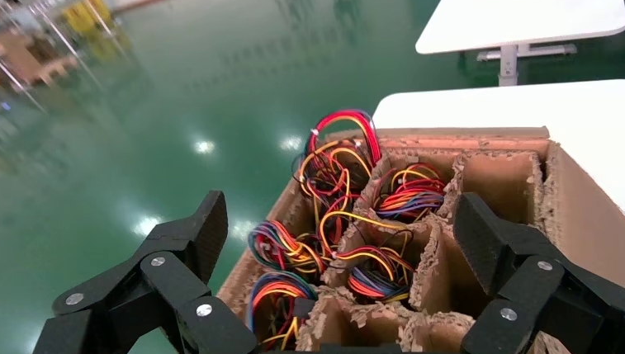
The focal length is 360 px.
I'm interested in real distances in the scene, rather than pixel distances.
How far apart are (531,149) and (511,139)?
0.070ft

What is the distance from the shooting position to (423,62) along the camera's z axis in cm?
266.8

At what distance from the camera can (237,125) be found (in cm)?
268.5

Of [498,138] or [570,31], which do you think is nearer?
[498,138]

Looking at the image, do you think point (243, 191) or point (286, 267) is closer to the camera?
point (286, 267)

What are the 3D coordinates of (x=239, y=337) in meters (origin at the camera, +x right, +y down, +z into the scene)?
(-0.016, 0.035, 0.078)

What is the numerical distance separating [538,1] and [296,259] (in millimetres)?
1404

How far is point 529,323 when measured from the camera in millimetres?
79

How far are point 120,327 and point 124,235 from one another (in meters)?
2.348

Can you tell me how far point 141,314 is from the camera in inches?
3.98

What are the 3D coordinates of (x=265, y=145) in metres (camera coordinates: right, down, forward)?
(-0.312, -0.208, 2.416)

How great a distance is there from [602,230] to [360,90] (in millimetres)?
2385

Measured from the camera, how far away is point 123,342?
100 millimetres

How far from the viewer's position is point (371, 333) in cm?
31.6

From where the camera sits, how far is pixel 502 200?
0.394 m

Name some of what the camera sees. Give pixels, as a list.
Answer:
- wires (352,253)

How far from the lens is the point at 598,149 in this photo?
0.656 m

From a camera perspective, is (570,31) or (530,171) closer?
(530,171)
